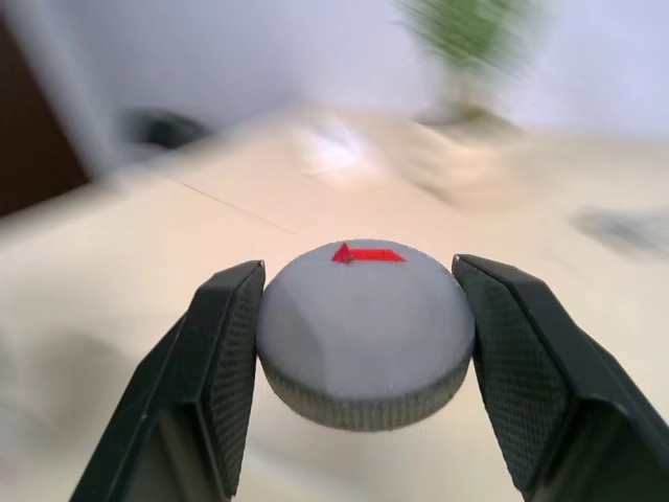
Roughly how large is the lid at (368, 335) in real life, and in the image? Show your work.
Real size ≈ 4.4 cm
Opposite edges: (257, 335), (474, 335)
Size in the image = 474 - 257 = 217 px
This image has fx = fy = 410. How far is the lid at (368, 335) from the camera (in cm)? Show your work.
Depth = focal length * real size / size in the image = 410 * 4.4 / 217 = 8.3 cm
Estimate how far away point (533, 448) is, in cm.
6.4
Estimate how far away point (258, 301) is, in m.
0.090
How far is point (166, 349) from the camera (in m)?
0.065
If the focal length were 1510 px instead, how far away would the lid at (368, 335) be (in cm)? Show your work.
Depth = focal length * real size / size in the image = 1510 * 4.4 / 217 = 30.6 cm
